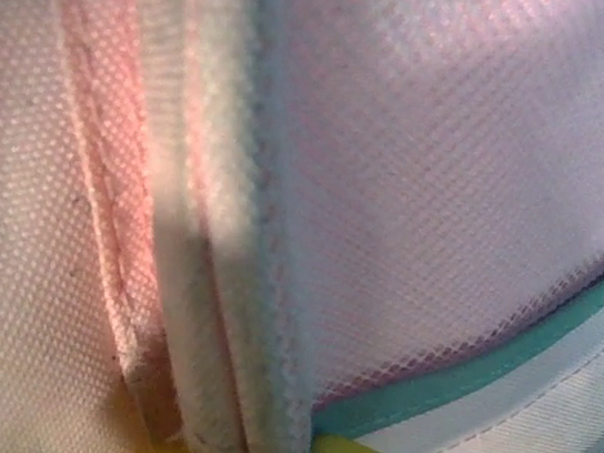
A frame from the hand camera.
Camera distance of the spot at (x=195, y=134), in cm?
6.6
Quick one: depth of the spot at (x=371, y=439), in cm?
10.2
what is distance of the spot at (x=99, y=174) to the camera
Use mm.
74
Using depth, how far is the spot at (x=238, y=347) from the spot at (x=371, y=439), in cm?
4.2
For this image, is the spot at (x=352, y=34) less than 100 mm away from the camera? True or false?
True
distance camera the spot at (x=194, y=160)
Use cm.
6.7
